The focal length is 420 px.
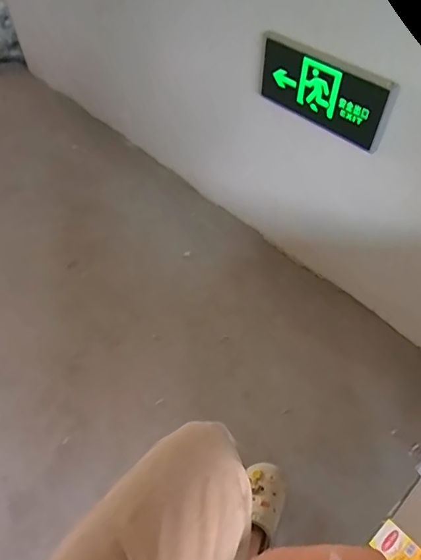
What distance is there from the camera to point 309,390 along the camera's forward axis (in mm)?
1067

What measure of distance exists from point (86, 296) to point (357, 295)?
84.5cm

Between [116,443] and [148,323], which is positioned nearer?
[116,443]

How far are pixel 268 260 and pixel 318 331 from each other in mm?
255

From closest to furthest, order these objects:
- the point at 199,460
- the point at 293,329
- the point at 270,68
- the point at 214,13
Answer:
the point at 199,460
the point at 270,68
the point at 293,329
the point at 214,13

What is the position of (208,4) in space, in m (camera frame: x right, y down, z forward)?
(-0.007, -0.818, 1.250)

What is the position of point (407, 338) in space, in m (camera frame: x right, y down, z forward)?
(0.539, 0.162, 1.154)

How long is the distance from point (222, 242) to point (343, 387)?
573mm

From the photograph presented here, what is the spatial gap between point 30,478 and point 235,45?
1375 millimetres

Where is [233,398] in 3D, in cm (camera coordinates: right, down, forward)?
(5.6, 29.0, 103.3)

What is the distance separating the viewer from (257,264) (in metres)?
1.24

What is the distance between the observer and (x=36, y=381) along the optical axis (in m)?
1.07

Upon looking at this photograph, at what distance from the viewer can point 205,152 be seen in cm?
161.1

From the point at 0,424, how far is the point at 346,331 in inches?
35.71

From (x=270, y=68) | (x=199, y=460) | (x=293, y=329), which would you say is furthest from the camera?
(x=293, y=329)

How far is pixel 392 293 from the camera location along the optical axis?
119.7cm

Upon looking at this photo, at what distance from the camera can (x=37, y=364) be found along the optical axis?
110.5 centimetres

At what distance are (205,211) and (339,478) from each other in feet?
2.76

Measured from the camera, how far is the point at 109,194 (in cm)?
147.1

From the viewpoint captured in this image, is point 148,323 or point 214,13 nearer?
point 148,323

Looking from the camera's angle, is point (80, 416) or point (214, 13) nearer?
point (80, 416)

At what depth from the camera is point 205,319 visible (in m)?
1.15

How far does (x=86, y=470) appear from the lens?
960 mm
